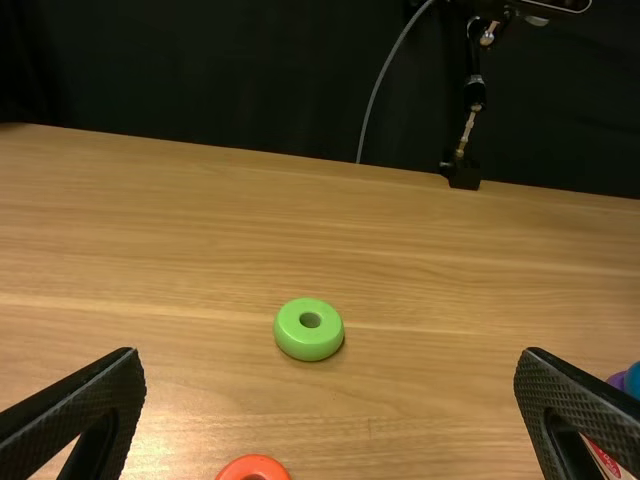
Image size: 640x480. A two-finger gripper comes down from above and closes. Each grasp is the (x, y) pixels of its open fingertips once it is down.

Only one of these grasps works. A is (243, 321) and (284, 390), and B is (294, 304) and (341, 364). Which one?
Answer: B

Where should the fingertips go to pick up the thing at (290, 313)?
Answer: [[259, 327], [355, 344]]

